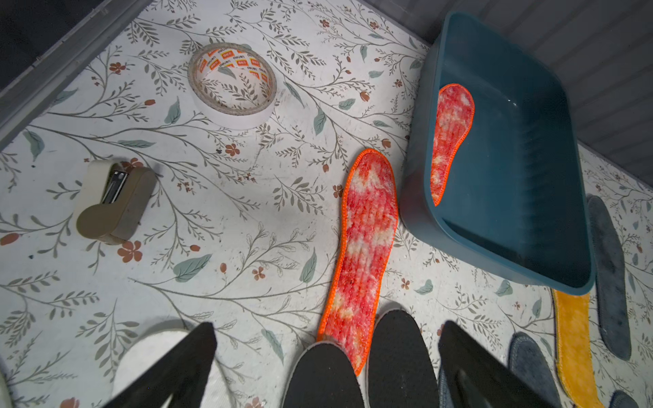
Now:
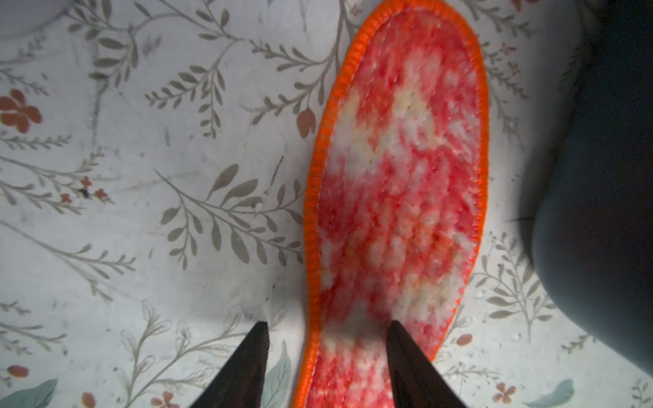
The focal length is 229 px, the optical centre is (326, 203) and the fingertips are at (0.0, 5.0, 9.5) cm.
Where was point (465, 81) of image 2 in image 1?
[387, 172]
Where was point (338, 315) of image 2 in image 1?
[353, 238]
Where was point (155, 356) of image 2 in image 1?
[259, 247]
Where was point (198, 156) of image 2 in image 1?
[289, 172]
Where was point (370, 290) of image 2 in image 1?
[364, 231]
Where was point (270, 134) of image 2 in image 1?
[314, 169]
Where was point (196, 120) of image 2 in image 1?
[290, 161]
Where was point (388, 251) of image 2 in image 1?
[369, 218]
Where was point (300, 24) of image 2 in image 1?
[324, 142]
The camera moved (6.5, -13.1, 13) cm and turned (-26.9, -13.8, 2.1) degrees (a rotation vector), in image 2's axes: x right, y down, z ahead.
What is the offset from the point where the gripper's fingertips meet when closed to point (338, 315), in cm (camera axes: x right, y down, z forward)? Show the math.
In image 1: (353, 238)
Lens distortion: small
Without the rotation = (353, 238) rotated by (26.9, 13.8, -2.1) degrees = (415, 124)
Parallax in y = 124 - 315 = -191 px
Pixels from centre = 124 - 203 = -79 px
Depth = (focal length * move down - pixels from centre * move ahead) / parallax = (229 * (-13.1) - (-79) * 13) / (-191) = (-2999.9 - (-1027)) / (-191) = -1972.9 / (-191) = 10.3 cm
Right of the camera ~ 0.5 cm
Down from the camera ~ 4.7 cm
From the fingertips = (right, down, depth) - fingertips = (0.5, 4.7, 10.3) - (0.0, 5.0, 9.5) = (0.5, -0.3, 0.8) cm
Would the fingertips close on that exact spot? maybe
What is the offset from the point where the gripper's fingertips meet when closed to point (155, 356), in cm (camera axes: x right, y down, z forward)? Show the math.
In image 1: (259, 247)
Lens distortion: small
Without the rotation = (259, 247) rotated by (26.9, 13.8, -2.1) degrees = (316, 139)
Parallax in y = 139 - 356 = -217 px
Pixels from centre = 139 - 203 = -64 px
Depth = (focal length * move down - pixels from centre * move ahead) / parallax = (229 * (-13.1) - (-64) * 13) / (-217) = (-2999.9 - (-832)) / (-217) = -2167.9 / (-217) = 10.0 cm
Right of the camera ~ -7.5 cm
Down from the camera ~ 6.3 cm
From the fingertips = (right, down, depth) - fingertips = (-7.5, 6.3, 10.0) - (0.0, 5.0, 9.5) = (-7.5, 1.3, 0.5) cm
Would the fingertips close on that exact spot? no
